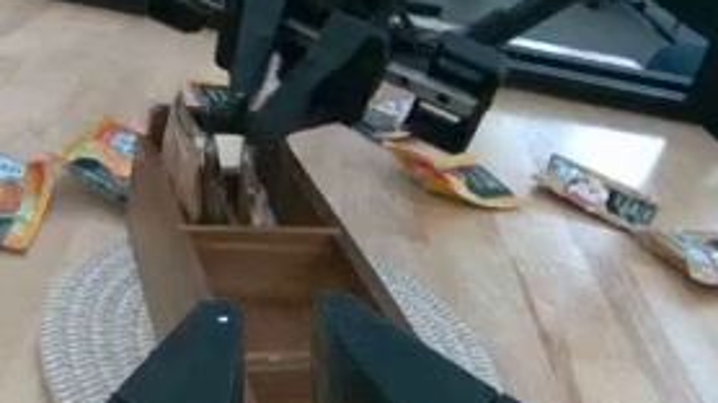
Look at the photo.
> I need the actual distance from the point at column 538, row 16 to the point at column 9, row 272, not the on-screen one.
Approx. 54.6 centimeters.
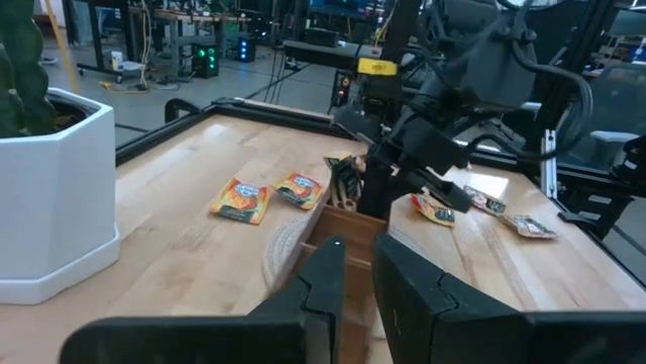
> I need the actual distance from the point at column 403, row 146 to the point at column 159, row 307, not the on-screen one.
Approx. 27.1 centimeters.
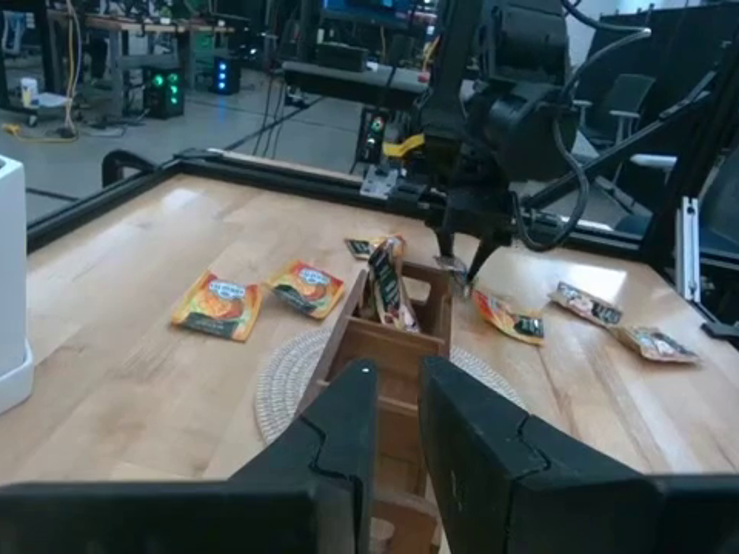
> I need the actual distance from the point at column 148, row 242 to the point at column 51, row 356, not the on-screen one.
Approx. 20.4 centimeters.
